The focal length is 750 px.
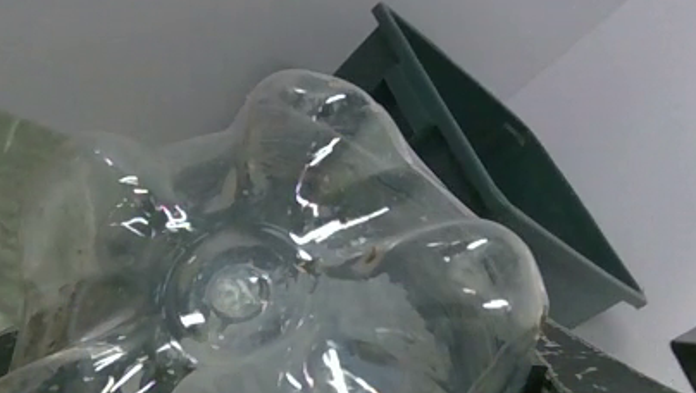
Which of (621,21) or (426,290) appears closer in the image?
(426,290)

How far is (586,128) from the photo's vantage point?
94.5 centimetres

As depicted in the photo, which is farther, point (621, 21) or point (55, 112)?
point (621, 21)

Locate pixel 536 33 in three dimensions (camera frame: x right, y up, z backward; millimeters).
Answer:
(241, 209, -951)

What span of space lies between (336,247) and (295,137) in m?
0.015

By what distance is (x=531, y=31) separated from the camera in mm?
943

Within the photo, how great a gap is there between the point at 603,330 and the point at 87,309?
2.781 ft

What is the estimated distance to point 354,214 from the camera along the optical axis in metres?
0.096

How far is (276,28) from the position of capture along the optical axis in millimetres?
795

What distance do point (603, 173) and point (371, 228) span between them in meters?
0.874

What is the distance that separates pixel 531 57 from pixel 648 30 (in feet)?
0.482

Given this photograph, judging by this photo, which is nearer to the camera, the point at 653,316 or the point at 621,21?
the point at 653,316

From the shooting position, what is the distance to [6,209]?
2.147 feet

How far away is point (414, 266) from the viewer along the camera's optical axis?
0.305 ft

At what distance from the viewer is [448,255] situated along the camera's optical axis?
3.69 inches

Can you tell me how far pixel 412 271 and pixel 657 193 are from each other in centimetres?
84.8

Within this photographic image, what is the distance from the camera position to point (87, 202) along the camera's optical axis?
90mm

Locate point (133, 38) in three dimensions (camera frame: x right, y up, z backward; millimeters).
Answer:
(-215, 158, -737)

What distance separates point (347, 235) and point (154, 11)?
2.241ft

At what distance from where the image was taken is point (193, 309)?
8.6cm

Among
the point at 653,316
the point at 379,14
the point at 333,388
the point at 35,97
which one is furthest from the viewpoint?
the point at 653,316

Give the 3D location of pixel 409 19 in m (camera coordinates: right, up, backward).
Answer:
(0.070, 0.203, -0.852)

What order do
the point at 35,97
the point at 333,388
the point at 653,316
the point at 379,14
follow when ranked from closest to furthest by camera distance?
the point at 333,388 → the point at 379,14 → the point at 35,97 → the point at 653,316
